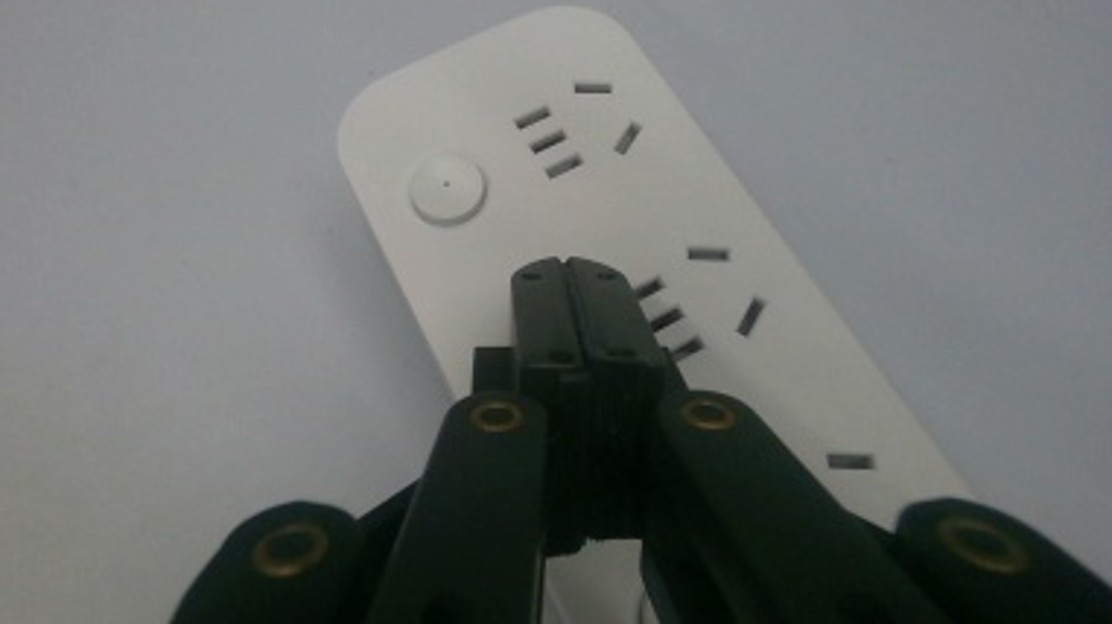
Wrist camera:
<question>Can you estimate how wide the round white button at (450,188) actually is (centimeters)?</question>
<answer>1.4</answer>
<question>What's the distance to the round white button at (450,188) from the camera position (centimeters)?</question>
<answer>12.1</answer>
